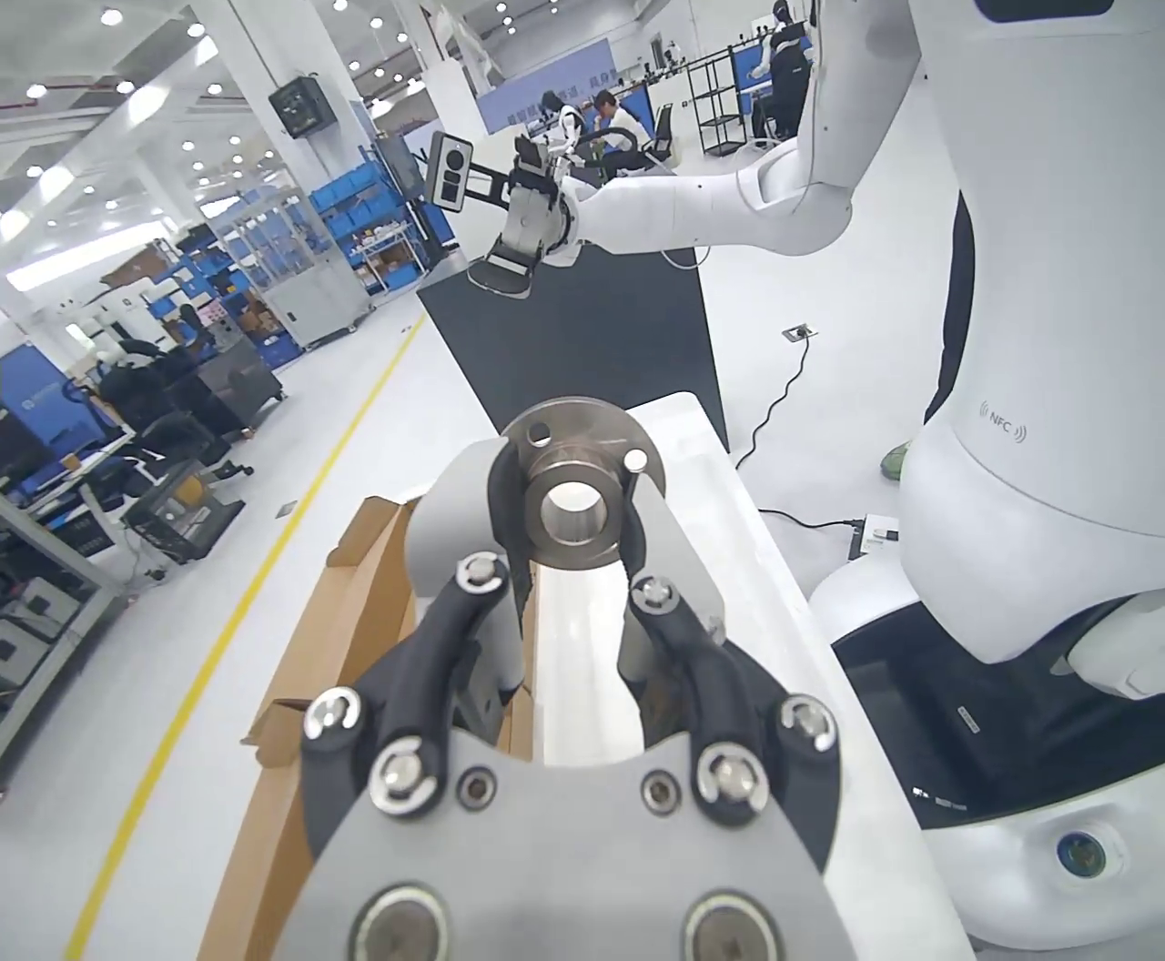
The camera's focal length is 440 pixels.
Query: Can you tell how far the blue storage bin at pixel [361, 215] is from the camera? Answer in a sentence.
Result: Looking through the camera, the blue storage bin at pixel [361, 215] is about 499.5 centimeters away.
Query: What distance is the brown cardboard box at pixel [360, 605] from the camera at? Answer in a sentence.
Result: The camera sees the brown cardboard box at pixel [360, 605] at a depth of 55.8 centimeters.
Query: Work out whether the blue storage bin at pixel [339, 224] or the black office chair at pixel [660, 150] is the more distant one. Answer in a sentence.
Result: Of the blue storage bin at pixel [339, 224] and the black office chair at pixel [660, 150], the one sitting further away is the blue storage bin.
